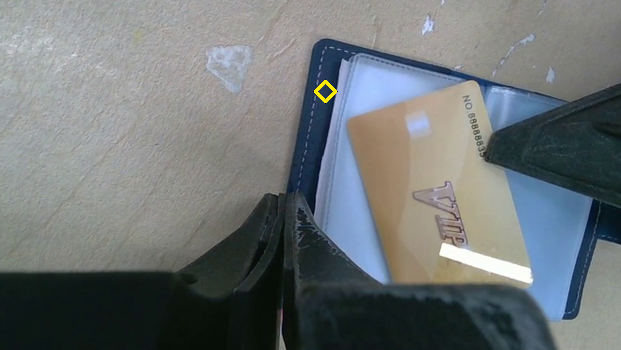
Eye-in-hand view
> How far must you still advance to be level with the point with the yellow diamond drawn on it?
approx. 0.036 meters
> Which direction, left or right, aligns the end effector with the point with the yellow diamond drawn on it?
right
